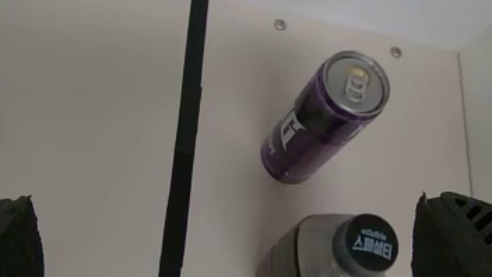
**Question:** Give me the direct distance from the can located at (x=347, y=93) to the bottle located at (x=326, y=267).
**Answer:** 129 millimetres

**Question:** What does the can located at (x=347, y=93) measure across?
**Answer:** 54 millimetres

